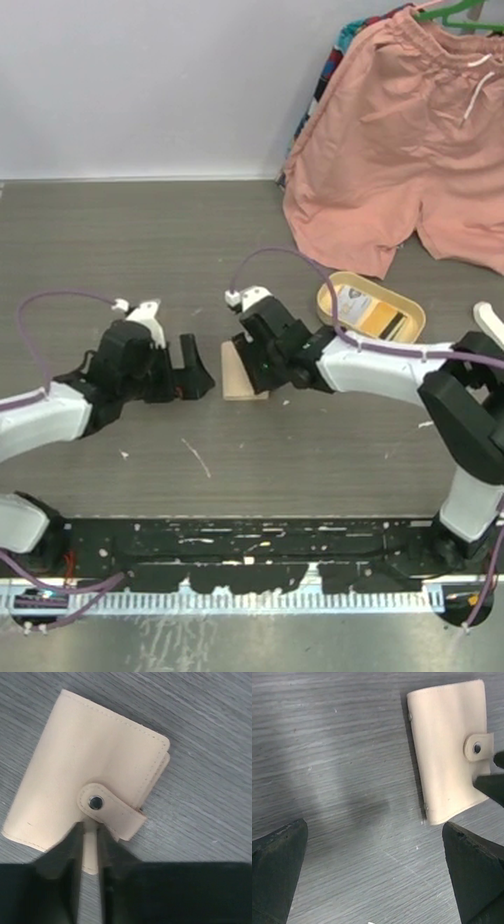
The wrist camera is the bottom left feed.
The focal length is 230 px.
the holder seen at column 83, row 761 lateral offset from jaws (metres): left by 0.003
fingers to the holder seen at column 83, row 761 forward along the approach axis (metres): 0.026
